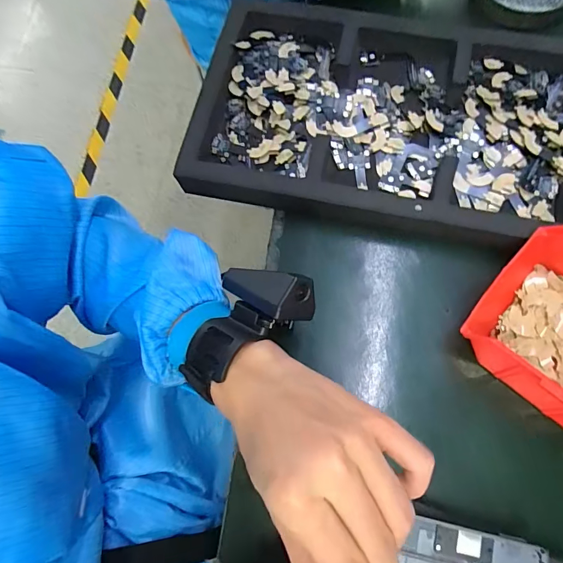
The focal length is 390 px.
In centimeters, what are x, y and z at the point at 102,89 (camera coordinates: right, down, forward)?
(-57.6, -62.6, 141.5)

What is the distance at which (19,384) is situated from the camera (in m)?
0.24

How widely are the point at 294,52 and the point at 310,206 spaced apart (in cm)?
18.5

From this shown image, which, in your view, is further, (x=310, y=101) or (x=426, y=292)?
(x=310, y=101)

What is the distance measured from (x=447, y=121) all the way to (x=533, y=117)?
0.261 ft

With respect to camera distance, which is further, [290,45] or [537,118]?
[290,45]

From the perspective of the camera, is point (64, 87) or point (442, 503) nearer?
point (442, 503)

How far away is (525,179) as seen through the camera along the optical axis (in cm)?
34.8

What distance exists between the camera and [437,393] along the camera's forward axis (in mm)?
311

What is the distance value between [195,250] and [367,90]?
247 millimetres

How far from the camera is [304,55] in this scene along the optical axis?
43.4 centimetres

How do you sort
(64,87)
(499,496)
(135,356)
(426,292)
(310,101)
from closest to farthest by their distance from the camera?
(499,496) → (426,292) → (310,101) → (135,356) → (64,87)

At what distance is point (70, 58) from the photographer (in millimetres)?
1492

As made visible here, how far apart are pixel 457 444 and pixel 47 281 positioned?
0.33 meters

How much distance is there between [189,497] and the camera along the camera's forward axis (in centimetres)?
39.9

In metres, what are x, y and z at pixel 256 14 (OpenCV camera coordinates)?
(-0.022, -0.275, 0.433)

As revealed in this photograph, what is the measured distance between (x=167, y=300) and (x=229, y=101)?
0.25 metres

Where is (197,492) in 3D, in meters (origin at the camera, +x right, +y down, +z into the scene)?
(-0.088, 0.229, 0.410)

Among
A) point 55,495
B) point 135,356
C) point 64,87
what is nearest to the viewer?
point 55,495

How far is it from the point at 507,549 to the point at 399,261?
0.24 meters

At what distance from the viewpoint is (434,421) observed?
304 millimetres

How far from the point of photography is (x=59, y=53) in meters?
1.50

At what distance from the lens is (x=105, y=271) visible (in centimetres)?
31.0
